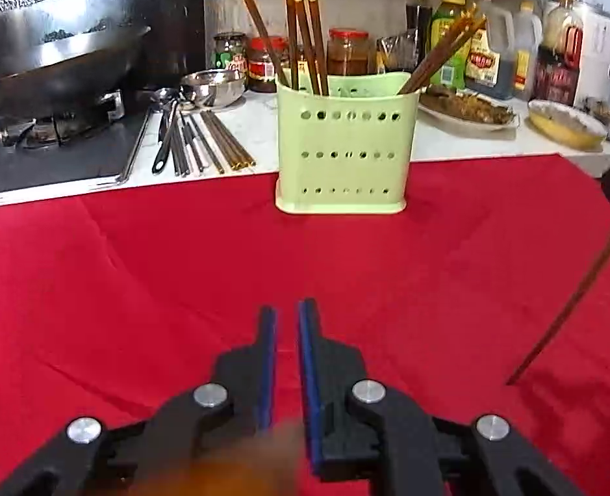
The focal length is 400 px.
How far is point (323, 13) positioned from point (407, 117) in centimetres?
55.8

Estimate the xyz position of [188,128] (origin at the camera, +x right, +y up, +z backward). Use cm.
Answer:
(-18.9, 19.3, -61.2)

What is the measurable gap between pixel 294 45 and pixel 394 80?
16.1 cm

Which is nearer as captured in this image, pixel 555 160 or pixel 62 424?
pixel 62 424

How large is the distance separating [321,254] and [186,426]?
0.992 feet

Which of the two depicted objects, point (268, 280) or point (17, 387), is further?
point (268, 280)

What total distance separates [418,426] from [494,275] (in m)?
0.319

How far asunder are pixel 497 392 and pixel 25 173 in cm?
62.8

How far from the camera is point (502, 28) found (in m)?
0.765

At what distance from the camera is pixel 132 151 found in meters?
0.532

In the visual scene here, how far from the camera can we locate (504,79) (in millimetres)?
817

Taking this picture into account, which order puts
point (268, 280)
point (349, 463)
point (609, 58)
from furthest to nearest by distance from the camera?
point (609, 58), point (268, 280), point (349, 463)

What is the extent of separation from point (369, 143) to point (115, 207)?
287 millimetres

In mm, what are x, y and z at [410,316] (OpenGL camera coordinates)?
(84, -55, -310)

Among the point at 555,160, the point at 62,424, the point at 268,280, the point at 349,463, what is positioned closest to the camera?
the point at 349,463

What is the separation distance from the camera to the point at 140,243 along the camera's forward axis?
1.213 feet

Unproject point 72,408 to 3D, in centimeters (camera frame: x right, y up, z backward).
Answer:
(-15.6, -11.3, -22.5)

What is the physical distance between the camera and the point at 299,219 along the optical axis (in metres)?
0.412

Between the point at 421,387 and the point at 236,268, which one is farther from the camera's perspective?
the point at 236,268

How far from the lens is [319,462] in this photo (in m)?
0.068

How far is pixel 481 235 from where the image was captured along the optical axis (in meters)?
0.398

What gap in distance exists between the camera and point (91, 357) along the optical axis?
0.261m

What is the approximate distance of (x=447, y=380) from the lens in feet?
0.855
